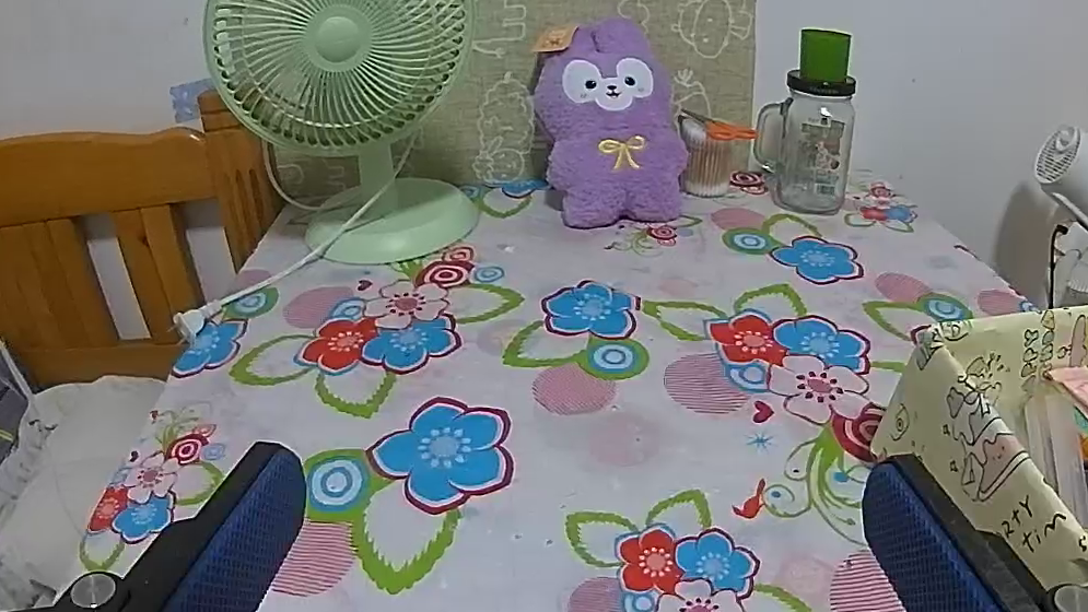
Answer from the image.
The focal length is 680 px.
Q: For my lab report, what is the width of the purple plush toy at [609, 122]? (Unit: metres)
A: 0.128 m
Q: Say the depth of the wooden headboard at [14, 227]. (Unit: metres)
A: 0.662 m
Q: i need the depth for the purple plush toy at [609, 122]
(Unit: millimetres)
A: 638 mm
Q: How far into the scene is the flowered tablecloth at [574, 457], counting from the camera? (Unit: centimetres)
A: 37.6 cm
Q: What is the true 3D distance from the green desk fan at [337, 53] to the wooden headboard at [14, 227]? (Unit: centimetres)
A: 61.6 cm
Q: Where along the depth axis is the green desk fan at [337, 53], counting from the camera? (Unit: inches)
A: 18.3 in
